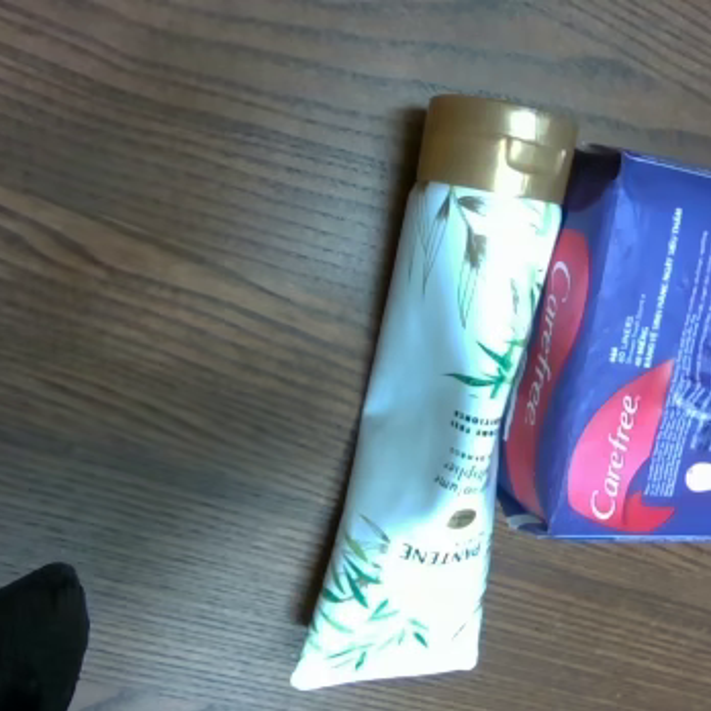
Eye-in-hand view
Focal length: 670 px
[request] Image-space vertical direction needed to move the packet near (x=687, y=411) onto the tube: up or down?
[reply] down
[request] Keeping the tube where it is, which way must the packet be moved to reach it, right or left?
[reply] left
